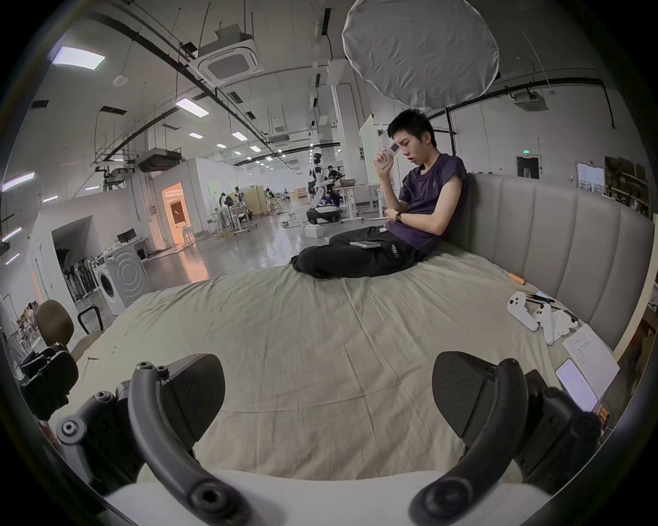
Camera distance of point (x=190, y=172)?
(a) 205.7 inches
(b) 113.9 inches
a
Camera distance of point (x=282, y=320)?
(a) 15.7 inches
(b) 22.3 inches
b
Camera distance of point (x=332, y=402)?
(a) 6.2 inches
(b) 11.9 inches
b
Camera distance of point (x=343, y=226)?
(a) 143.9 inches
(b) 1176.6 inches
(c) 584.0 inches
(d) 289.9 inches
a
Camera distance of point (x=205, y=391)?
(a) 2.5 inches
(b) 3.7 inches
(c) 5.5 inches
a
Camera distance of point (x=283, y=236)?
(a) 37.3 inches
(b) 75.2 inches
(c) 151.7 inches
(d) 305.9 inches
c
